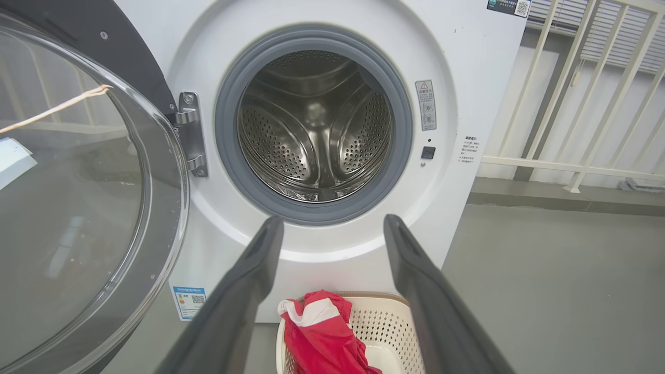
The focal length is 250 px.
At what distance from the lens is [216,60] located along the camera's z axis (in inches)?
15.11

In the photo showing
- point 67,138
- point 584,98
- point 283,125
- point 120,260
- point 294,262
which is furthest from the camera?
point 584,98

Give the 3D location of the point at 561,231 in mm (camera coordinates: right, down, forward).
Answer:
(1175, 151, 1268)

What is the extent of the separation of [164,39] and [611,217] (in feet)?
7.456

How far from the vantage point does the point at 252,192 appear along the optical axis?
487mm

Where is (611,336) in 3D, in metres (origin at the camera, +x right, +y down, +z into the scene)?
(0.826, 0.398, 0.702)

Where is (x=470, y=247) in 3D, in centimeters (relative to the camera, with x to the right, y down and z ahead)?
(58.0, 19.3, 106.2)

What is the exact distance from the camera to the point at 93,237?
26.4 cm

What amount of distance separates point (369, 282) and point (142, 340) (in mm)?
553

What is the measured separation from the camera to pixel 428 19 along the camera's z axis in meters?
0.359

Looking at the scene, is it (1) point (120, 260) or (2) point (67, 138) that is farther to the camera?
(1) point (120, 260)

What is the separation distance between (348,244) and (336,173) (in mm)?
374

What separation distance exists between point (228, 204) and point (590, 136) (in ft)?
7.062

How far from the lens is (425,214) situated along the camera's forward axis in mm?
507

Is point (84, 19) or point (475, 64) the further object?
point (475, 64)

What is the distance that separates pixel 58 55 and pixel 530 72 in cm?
171.3

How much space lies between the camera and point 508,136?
4.603ft

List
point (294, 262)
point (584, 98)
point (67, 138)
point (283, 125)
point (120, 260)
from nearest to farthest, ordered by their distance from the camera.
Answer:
point (67, 138)
point (120, 260)
point (294, 262)
point (283, 125)
point (584, 98)

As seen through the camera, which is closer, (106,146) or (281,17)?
(106,146)

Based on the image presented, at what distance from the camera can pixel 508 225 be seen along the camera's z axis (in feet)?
4.150

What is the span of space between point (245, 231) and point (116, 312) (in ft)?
0.843

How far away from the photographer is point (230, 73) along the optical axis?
392 millimetres

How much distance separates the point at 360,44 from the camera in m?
0.381
